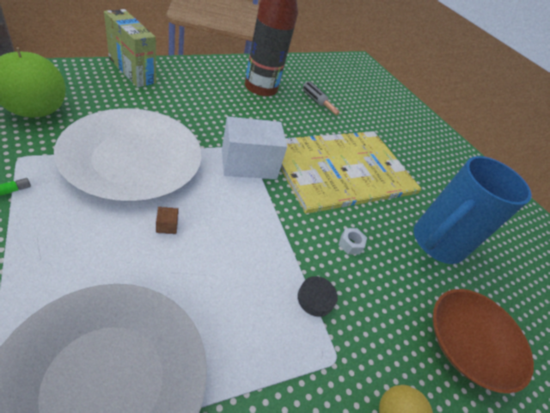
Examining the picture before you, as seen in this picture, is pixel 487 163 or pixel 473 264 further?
pixel 473 264

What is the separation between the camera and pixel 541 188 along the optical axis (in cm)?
227.8

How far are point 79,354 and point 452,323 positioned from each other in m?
0.340

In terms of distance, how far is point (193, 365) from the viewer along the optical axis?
0.897 ft

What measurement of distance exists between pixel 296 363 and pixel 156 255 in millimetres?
161

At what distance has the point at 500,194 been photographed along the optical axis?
0.404 m

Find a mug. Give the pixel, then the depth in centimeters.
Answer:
(479, 206), 36.2 centimeters

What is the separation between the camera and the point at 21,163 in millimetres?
377

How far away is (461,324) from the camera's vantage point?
0.369m

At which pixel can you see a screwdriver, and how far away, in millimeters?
(318, 96), 583 millimeters

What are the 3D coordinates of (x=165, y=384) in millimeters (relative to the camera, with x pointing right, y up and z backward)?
(-81, -132, -268)

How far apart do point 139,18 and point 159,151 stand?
256.5 cm

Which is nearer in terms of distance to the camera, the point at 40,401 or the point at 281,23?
the point at 40,401

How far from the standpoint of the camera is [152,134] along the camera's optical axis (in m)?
0.443

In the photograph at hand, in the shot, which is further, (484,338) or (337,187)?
(337,187)

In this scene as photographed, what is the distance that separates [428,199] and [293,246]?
22.6 centimetres

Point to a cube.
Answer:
[167,220]

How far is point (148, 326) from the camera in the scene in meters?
0.291

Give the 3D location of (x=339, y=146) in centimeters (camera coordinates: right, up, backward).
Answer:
(9.1, 8.5, -51.5)

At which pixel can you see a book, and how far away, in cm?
(344,171), 48.1 cm

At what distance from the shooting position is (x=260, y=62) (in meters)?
0.534
